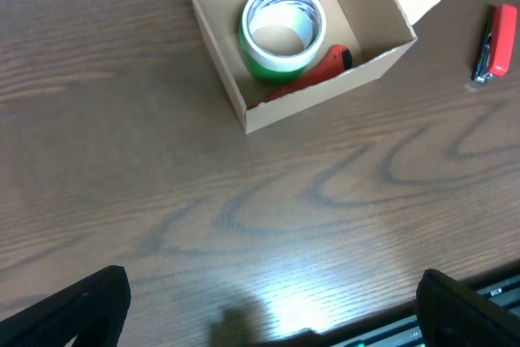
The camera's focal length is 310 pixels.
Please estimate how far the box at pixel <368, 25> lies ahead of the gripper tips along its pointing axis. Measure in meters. 0.349 meters
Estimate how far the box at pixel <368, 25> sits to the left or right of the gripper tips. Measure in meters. 0.118 meters right
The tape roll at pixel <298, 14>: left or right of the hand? Right
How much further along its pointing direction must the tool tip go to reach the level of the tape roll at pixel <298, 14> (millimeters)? 339 millimeters
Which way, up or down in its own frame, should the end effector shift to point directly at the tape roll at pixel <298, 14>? Up
